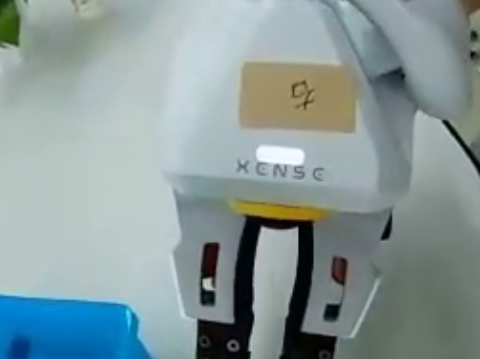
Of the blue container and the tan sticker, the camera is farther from the blue container.
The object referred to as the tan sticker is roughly 1.0 inches long.
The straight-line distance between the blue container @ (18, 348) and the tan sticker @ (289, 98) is 9.9 inches.
